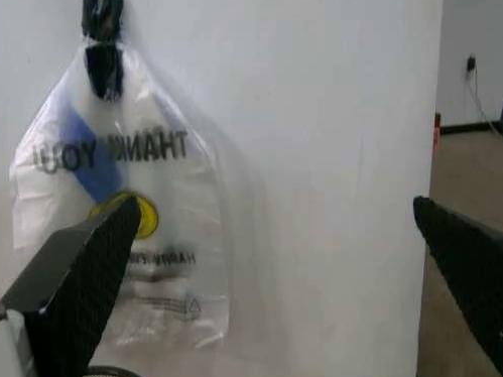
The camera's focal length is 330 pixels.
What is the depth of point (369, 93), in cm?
50.5
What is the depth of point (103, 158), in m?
0.503
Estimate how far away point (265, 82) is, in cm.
50.1
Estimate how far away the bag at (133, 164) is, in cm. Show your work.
True span ≈ 30.0 cm
Edge pixels: (10, 171), (216, 160)
Apparent span = √((216 - 10)² + (171 - 160)²) = 206 px
Depth = focal length × true span / apparent span = 330 × 30.0 / 206 = 48.1 cm
